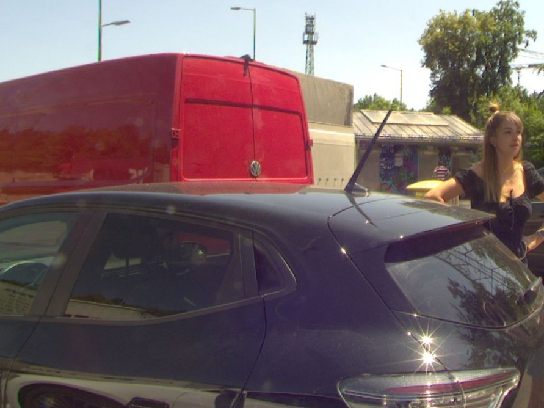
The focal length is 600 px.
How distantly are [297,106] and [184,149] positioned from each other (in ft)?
4.96

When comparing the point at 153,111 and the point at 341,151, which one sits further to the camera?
the point at 341,151

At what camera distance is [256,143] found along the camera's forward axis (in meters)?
5.60

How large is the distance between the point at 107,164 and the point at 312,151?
6.60 ft

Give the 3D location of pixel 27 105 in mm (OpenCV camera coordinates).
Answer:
(-2553, -1017, 6724)

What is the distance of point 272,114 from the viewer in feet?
19.0

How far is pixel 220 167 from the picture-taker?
17.5 ft

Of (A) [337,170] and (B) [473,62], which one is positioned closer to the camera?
(A) [337,170]

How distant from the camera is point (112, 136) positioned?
5.55m

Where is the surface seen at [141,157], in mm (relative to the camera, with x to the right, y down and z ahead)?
(-1083, -388, 5281)

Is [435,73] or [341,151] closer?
[341,151]

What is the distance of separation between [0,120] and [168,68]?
9.50 ft

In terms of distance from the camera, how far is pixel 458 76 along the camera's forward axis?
62.1 m

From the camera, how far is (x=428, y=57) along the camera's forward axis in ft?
204

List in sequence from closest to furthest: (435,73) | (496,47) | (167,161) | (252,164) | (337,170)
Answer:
(167,161), (252,164), (337,170), (496,47), (435,73)

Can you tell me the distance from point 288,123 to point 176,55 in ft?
4.45

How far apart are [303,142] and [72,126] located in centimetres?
222

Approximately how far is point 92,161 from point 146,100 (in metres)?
0.85

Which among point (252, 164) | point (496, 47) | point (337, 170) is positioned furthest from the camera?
point (496, 47)

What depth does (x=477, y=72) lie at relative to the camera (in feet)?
206

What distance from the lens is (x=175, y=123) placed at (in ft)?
16.6

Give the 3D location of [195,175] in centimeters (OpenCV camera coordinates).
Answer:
(-62, -23, 517)

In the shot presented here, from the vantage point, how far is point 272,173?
5777 mm
